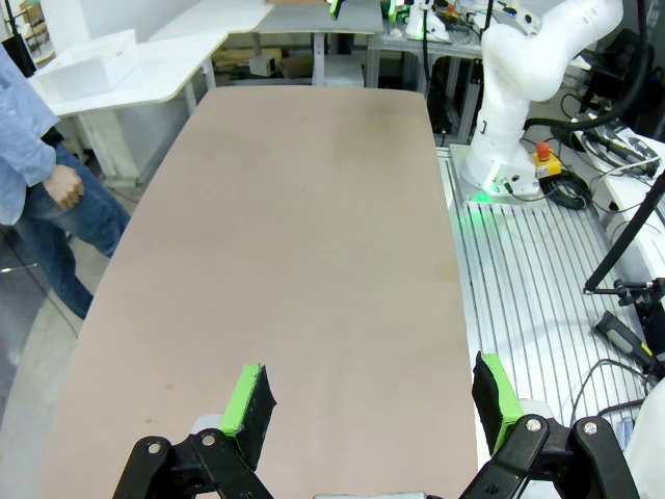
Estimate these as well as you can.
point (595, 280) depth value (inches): 22.7
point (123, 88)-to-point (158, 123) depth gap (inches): 42.6
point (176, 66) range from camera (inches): 44.6
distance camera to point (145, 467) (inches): 3.0
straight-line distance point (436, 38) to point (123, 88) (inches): 59.1
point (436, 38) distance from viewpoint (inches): 65.9
